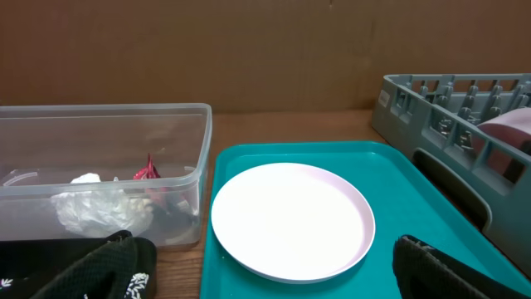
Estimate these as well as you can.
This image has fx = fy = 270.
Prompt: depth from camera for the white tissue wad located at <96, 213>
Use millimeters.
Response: Approx. 245 mm

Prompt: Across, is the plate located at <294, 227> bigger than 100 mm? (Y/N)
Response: Y

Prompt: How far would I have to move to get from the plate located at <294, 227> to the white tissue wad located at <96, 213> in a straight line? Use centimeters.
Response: Approx. 20.2 cm

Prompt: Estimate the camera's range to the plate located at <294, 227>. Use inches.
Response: Approx. 12.3 in

